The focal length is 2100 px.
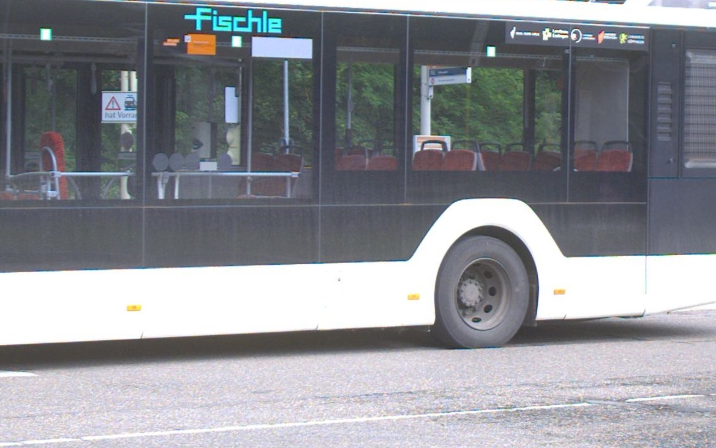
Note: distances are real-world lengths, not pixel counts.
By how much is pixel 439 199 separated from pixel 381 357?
1.33 meters

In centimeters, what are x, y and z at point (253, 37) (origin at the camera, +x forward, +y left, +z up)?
(1577, 79, 139)

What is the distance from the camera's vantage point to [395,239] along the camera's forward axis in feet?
54.5

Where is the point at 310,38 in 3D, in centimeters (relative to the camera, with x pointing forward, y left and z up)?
(1607, 37, 141)

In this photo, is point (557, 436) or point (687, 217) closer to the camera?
point (557, 436)

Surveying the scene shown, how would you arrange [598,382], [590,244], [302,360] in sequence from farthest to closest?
[590,244], [302,360], [598,382]

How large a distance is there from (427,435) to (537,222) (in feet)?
18.3

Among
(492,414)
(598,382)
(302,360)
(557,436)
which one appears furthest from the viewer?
(302,360)

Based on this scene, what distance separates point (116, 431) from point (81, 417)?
67cm

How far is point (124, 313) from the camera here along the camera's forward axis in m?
15.3

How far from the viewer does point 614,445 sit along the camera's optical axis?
1164 cm

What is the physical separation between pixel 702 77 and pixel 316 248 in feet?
13.5

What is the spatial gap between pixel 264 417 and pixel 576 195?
18.2 ft

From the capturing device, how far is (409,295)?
54.6ft

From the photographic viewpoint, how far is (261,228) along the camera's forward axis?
15874 millimetres

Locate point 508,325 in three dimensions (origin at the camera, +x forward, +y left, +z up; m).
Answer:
(17.33, -1.24, -0.83)

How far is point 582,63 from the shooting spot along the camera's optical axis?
17732mm

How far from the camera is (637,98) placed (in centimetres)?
1829

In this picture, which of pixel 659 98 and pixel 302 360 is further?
pixel 659 98

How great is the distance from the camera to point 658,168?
59.3 ft

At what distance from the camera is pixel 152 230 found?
15384 millimetres

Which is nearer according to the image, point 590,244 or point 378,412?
point 378,412

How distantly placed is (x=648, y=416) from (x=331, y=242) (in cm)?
387
